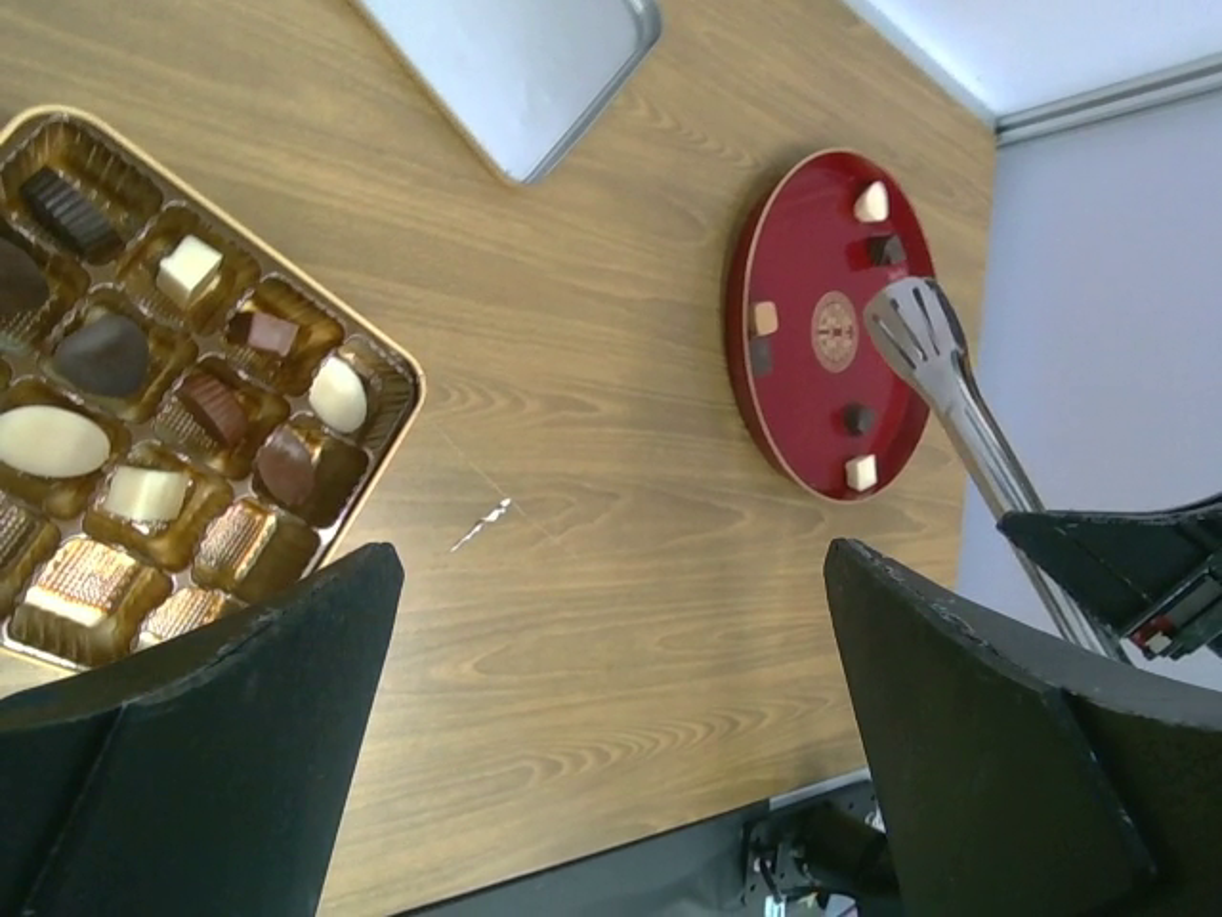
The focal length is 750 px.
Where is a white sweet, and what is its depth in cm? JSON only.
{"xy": [48, 440], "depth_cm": 29.3}
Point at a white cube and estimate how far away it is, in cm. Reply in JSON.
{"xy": [860, 469], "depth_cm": 67.7}
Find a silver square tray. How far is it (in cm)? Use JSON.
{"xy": [524, 71], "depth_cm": 45.1}
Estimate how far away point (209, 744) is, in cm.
8.0
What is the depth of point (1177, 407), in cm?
75.4
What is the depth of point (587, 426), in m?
0.498
